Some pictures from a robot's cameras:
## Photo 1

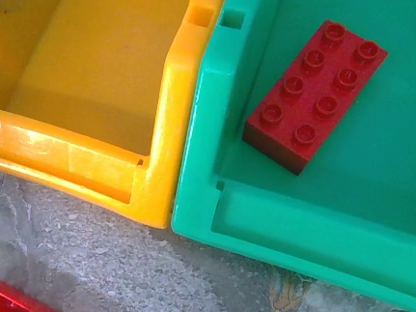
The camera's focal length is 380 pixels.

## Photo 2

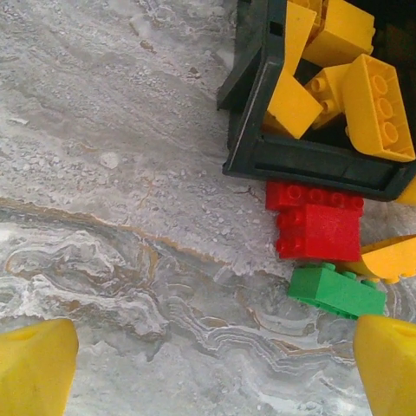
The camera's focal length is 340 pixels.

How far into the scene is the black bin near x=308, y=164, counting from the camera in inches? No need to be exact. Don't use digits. eight inches
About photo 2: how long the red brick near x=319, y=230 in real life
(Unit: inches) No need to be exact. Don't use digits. two inches
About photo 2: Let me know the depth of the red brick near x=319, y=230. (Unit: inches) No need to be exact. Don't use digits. eight inches
